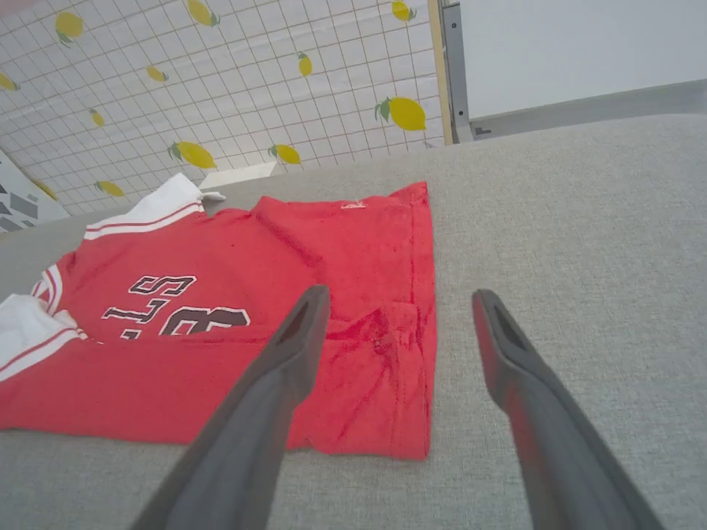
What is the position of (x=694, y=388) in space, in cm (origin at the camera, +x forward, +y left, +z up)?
(17.3, -18.0, -6.5)

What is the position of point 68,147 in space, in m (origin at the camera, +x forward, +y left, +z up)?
(1.091, 0.807, 0.335)

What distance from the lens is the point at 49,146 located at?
1.09 metres

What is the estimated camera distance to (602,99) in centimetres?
94.2

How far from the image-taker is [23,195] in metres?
1.26

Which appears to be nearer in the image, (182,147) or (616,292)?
(616,292)

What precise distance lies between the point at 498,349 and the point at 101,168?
1.33 m

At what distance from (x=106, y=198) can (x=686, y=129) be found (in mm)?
1425

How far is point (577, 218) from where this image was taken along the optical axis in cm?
27.3

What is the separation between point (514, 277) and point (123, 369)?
300mm

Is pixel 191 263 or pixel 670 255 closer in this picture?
pixel 670 255

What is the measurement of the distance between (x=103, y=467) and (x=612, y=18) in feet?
4.00

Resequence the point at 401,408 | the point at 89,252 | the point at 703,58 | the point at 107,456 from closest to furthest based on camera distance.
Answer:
the point at 401,408, the point at 107,456, the point at 89,252, the point at 703,58

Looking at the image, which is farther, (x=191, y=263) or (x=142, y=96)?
(x=142, y=96)

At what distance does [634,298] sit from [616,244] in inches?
1.94

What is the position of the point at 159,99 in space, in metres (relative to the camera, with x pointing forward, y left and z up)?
(0.945, 0.480, 0.412)

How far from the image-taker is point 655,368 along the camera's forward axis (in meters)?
0.18

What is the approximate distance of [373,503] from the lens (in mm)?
188

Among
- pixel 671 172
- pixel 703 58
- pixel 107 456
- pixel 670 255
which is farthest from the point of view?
pixel 703 58

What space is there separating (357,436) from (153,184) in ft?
3.83

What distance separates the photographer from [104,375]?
0.958 ft

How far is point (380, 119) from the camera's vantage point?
896 millimetres

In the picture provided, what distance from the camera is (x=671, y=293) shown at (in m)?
0.21
